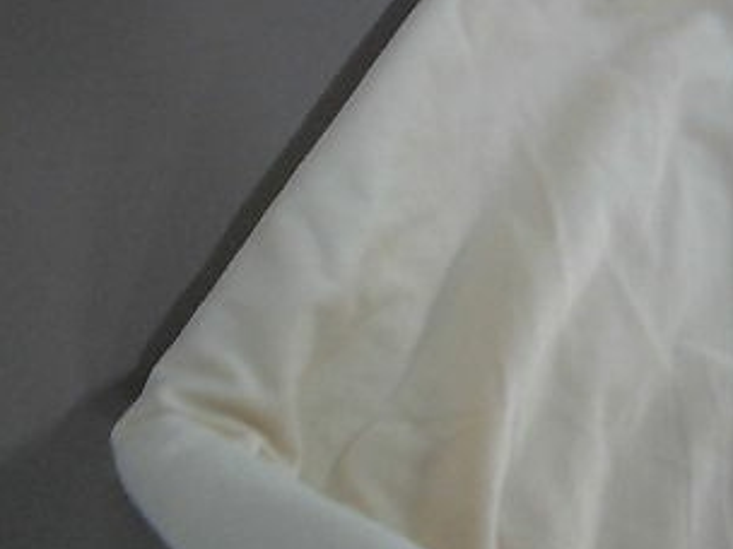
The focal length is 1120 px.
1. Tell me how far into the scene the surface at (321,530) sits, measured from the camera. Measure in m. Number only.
0.201
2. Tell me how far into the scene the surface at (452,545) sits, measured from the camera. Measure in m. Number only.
0.308
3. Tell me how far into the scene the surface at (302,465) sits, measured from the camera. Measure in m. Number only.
0.295
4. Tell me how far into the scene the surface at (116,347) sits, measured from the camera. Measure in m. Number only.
0.280
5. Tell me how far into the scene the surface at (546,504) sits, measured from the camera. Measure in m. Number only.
0.323
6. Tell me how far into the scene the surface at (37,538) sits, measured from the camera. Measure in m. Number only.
0.276
